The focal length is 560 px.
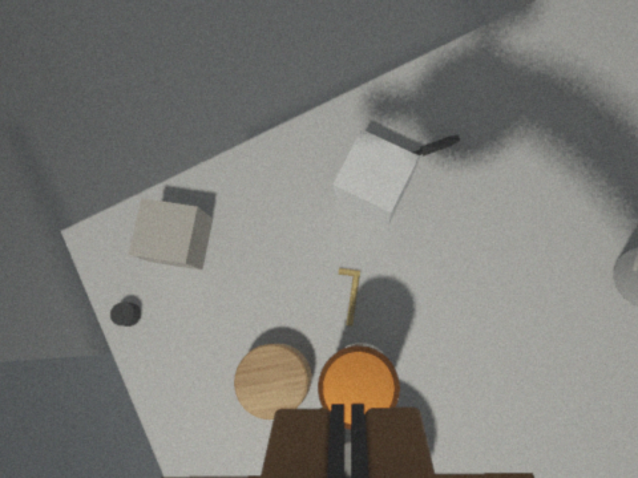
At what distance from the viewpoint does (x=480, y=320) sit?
1.583 ft

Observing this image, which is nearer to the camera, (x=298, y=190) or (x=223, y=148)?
(x=298, y=190)

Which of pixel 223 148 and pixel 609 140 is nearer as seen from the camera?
pixel 609 140

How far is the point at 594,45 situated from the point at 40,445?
37.03 inches

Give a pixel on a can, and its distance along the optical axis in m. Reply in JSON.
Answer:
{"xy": [358, 380], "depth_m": 0.353}

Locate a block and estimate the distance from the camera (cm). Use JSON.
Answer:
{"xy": [375, 177], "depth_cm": 45.8}

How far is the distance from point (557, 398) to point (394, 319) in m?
0.155

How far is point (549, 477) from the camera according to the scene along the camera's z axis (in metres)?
0.456

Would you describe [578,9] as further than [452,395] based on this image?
Yes

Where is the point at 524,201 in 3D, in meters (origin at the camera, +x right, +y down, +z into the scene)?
(0.188, -0.035, 0.497)

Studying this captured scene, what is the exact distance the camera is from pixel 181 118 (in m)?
1.534

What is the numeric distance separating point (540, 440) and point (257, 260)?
0.954 feet

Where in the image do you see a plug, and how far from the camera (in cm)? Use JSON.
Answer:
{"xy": [437, 145], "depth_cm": 50.4}

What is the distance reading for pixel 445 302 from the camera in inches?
19.21

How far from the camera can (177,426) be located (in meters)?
0.490

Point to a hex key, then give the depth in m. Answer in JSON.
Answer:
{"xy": [354, 292], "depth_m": 0.491}

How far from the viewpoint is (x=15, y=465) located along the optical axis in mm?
822

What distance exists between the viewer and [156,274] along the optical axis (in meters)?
0.515

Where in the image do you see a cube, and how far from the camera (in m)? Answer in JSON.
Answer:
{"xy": [170, 234], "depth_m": 0.470}

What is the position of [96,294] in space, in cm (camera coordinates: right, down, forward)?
(-20.0, 5.0, 51.7)

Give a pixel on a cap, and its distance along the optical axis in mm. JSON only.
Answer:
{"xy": [125, 314], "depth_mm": 494}

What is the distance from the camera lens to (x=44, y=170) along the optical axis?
1.541 m

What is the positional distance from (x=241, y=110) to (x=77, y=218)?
0.515 meters
